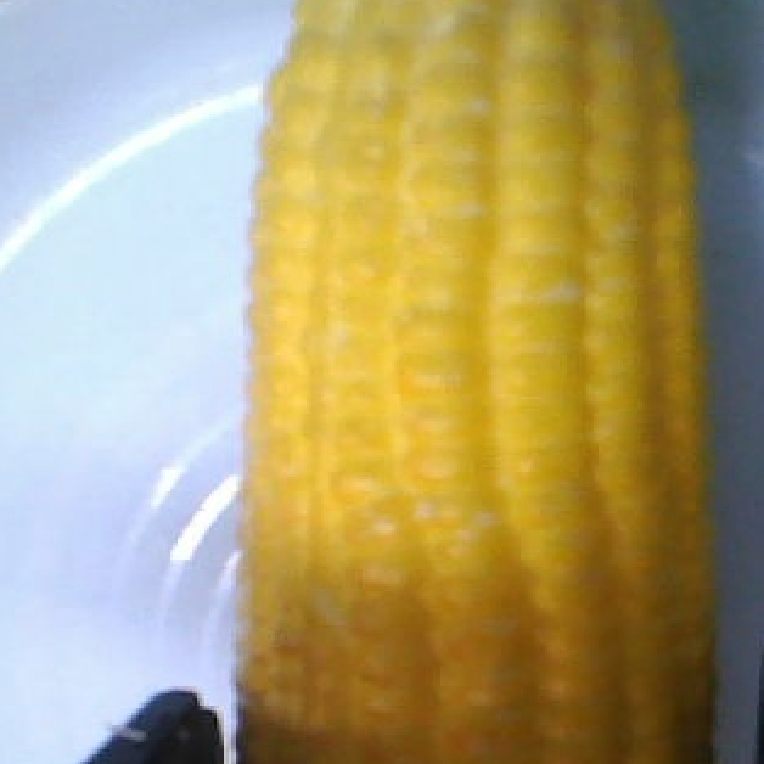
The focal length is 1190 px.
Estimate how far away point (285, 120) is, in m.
0.104
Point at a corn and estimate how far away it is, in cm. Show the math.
Location: (478, 624)
Opposite edges: (246, 472), (706, 472)
Apparent size = 706 - 246 = 460 px
Real size ≈ 4.2 cm
Depth = focal length · real size / apparent size = 1190 · 4.2 / 460 = 10.9 cm
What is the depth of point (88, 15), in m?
0.129
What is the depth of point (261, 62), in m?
0.134
